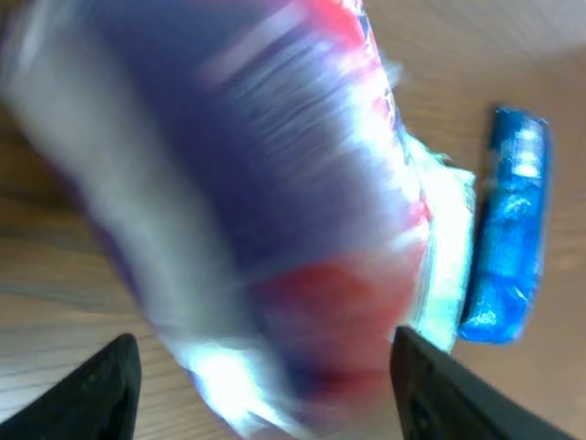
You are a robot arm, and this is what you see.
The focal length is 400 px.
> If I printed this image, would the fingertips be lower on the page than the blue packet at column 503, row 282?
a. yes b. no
a
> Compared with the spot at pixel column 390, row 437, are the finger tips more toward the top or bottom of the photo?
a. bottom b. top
b
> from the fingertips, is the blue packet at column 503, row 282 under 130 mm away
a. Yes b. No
b
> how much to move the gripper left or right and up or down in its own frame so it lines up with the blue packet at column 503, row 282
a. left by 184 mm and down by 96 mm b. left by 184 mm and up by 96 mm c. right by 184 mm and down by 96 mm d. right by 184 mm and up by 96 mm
c
